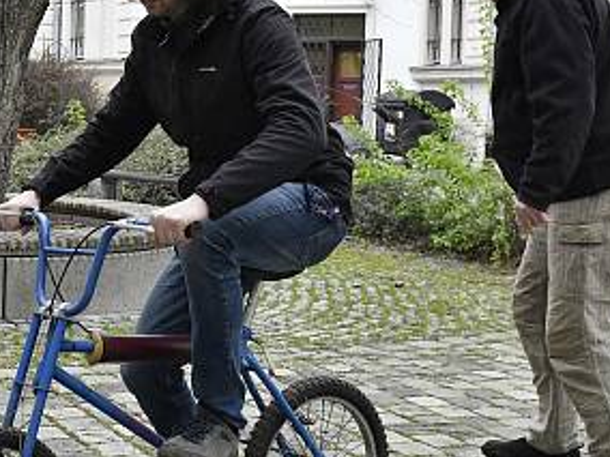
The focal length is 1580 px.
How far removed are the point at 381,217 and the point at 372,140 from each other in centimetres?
112

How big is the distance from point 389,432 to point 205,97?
2.64 m

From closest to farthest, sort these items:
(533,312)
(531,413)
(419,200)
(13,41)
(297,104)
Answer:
1. (297,104)
2. (533,312)
3. (531,413)
4. (13,41)
5. (419,200)

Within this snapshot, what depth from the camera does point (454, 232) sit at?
12.6m

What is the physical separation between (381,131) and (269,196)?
21.9m

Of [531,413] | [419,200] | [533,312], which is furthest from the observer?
[419,200]

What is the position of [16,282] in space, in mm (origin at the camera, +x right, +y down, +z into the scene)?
(-1639, 304, 8854)

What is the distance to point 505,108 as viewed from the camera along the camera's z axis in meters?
5.32

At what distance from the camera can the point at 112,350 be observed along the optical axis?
4124 mm

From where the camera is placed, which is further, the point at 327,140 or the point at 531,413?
the point at 531,413

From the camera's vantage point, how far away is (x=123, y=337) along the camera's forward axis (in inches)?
164

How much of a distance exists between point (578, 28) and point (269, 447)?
1653 mm

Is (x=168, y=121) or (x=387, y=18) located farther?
(x=387, y=18)

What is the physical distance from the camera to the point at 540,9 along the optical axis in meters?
4.99

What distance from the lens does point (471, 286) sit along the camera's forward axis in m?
11.1

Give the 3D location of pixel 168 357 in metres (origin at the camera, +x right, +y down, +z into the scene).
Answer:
(-0.37, 0.35, 4.26)

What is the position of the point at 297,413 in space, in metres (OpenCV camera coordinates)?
(-0.02, 0.53, 4.54)

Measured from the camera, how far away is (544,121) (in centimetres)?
495

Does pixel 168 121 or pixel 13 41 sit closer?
pixel 168 121

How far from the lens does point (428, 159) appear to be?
1281 centimetres

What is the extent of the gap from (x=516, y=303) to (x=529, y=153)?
0.65 m

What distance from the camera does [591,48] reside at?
5040 mm

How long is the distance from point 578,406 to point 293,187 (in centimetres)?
156
